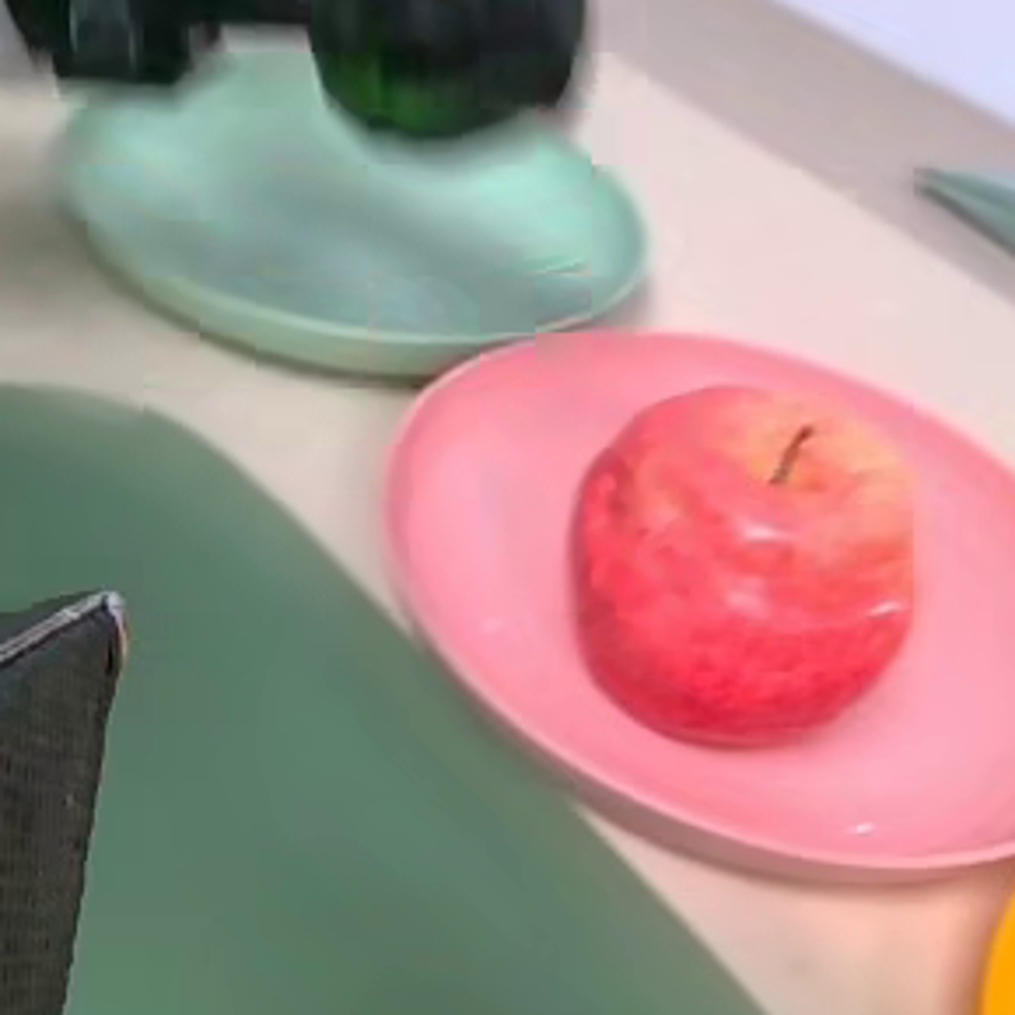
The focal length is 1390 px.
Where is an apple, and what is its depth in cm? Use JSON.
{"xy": [740, 519], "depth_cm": 28.2}
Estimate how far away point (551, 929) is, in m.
0.267
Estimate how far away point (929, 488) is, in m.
0.388
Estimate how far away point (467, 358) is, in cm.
40.3
